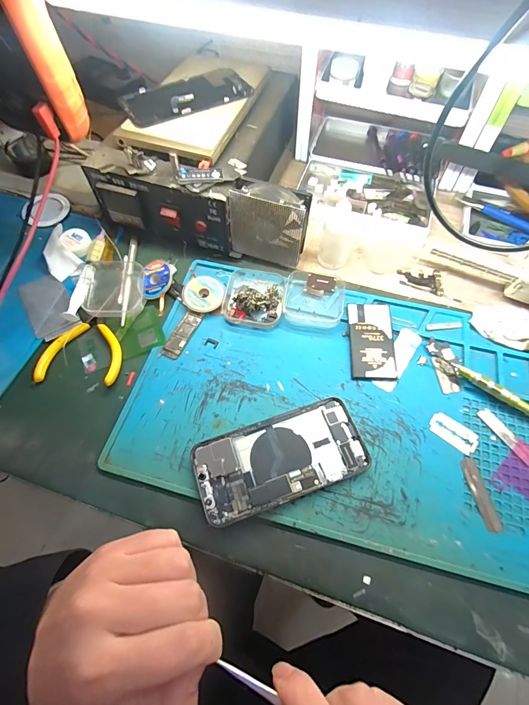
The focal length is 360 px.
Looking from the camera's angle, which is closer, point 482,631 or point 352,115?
point 482,631

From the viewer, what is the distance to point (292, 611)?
89.7 cm

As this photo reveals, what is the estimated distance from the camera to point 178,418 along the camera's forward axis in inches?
12.91

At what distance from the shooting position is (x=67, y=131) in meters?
0.303

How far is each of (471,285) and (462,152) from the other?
20.6 cm

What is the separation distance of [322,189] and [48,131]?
0.318 m

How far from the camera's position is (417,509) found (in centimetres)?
29.2

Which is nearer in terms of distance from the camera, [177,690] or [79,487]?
[177,690]

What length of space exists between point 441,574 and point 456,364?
185 mm

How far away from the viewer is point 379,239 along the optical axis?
44.0cm

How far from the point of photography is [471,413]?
1.093ft

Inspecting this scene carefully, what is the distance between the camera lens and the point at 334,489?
29.9 cm

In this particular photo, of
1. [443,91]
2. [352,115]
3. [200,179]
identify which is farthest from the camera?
[352,115]

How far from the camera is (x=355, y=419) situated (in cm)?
32.9

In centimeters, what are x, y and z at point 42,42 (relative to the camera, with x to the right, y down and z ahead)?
(-15.9, -22.1, 25.4)

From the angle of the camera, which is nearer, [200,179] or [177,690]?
[177,690]

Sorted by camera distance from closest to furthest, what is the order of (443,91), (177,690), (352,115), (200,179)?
1. (177,690)
2. (200,179)
3. (443,91)
4. (352,115)

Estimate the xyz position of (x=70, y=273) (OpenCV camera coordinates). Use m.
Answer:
(-0.220, -0.090, 0.404)

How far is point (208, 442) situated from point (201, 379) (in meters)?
0.065

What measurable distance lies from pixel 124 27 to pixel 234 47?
0.150m

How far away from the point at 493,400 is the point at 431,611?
0.188m

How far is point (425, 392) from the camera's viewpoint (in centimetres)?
34.1

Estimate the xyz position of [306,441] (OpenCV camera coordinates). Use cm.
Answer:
(3.7, 7.9, 31.7)
